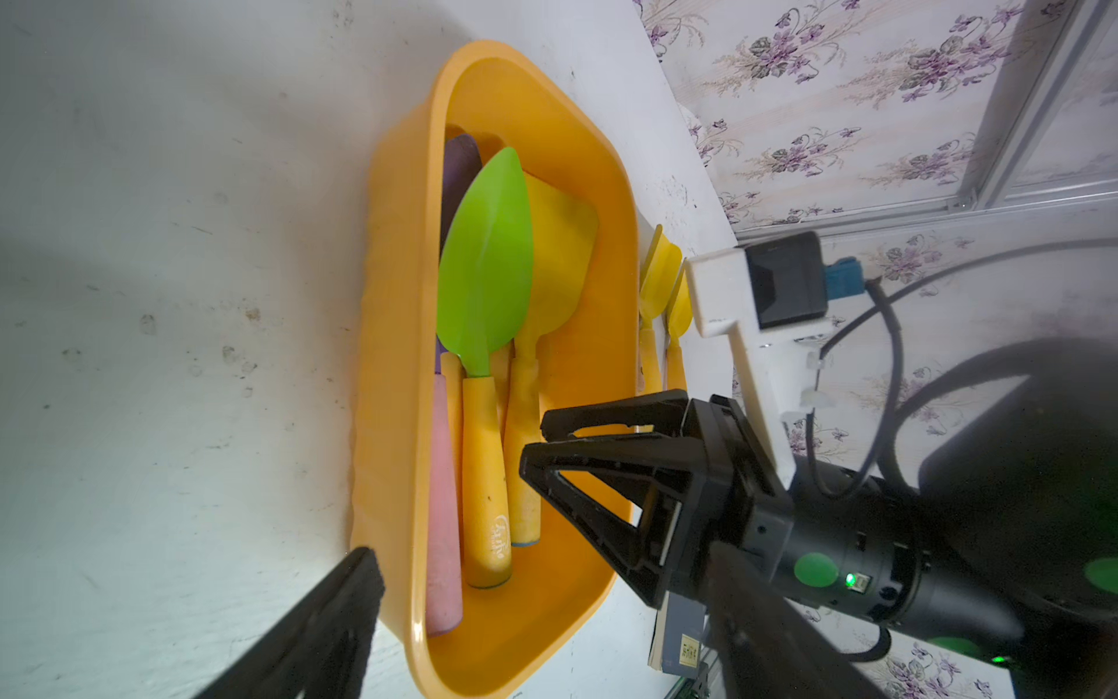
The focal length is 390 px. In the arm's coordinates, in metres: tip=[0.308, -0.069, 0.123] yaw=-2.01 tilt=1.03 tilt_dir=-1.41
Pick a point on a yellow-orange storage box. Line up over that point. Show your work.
Yellow-orange storage box: pixel (400, 363)
Where the gripper would land: (415, 513)
Gap right in the picture ≈ 0.003 m
Gap up in the picture ≈ 0.046 m
Picture right, in the arm's axes = (cos(yaw), sin(yaw)) = (cos(-2.01), sin(-2.01)) = (-0.425, -0.905)
Picture up, in the arm's axes = (-sin(yaw), cos(yaw)) = (0.905, -0.425)
Move = gap right · picture right + gap up · picture up = 0.003 · (-0.425, -0.905) + 0.046 · (0.905, -0.425) = (0.040, -0.022) m
Target = tip + move = (0.308, -0.069) + (0.040, -0.022) = (0.348, -0.091) m
Distance to move = √(0.040² + (-0.022)²) = 0.046 m
Lined up already (within 0.02 m)? 0.046 ≥ 0.02, so no
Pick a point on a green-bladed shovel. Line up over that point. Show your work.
Green-bladed shovel: pixel (485, 272)
Where the gripper would land: (415, 513)
Gap right in the picture ≈ 0.064 m
Gap up in the picture ≈ 0.090 m
Picture right, in the arm's axes = (cos(yaw), sin(yaw)) = (cos(-2.01), sin(-2.01)) = (-0.425, -0.905)
Picture up, in the arm's axes = (-sin(yaw), cos(yaw)) = (0.905, -0.425)
Move = gap right · picture right + gap up · picture up = 0.064 · (-0.425, -0.905) + 0.090 · (0.905, -0.425) = (0.054, -0.096) m
Target = tip + move = (0.308, -0.069) + (0.054, -0.096) = (0.362, -0.165) m
Distance to move = √(0.054² + (-0.096)²) = 0.110 m
Lined up already (within 0.02 m)? 0.110 ≥ 0.02, so no
